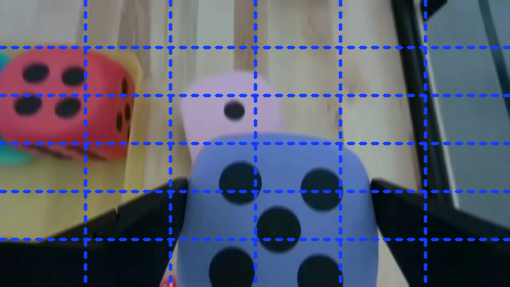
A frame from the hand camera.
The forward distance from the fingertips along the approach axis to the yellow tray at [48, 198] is 11 cm.
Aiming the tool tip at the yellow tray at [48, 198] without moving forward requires 21 cm to the left and 8 cm down.
